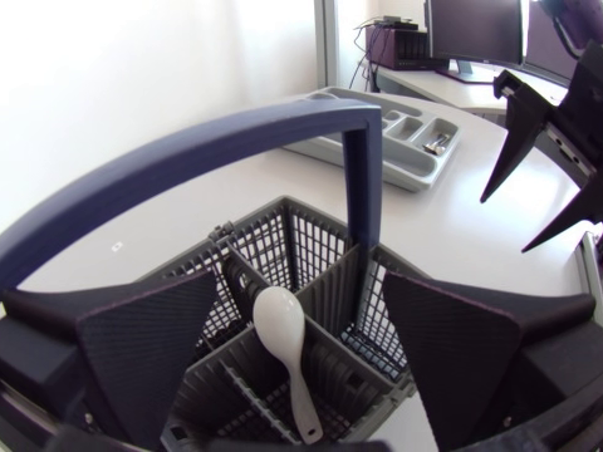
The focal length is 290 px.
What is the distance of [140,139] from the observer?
0.596 meters

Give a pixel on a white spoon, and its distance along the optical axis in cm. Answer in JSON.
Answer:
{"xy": [282, 333], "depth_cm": 12.8}

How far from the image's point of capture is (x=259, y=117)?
8.1cm

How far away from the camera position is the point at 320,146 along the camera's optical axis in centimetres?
46.1

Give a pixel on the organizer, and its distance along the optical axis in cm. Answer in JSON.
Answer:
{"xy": [392, 132], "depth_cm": 49.0}

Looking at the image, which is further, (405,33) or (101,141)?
(405,33)

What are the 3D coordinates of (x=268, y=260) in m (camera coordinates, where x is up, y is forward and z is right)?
(-0.028, 0.229, -0.027)

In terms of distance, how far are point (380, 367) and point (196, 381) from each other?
0.497ft

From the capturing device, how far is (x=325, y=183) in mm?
437

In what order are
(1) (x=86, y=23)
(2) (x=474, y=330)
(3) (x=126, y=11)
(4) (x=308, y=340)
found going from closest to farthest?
1. (2) (x=474, y=330)
2. (4) (x=308, y=340)
3. (1) (x=86, y=23)
4. (3) (x=126, y=11)

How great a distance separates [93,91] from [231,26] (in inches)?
18.45

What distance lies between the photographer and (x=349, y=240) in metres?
0.171

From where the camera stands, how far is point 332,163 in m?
0.476

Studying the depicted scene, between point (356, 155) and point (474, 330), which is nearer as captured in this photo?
point (474, 330)

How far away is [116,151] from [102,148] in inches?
1.51

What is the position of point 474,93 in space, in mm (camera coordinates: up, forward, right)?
(495, 863, 670)

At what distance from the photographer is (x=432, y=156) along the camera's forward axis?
0.418 meters

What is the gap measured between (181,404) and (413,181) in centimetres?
37.3

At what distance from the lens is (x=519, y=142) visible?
14.8 centimetres
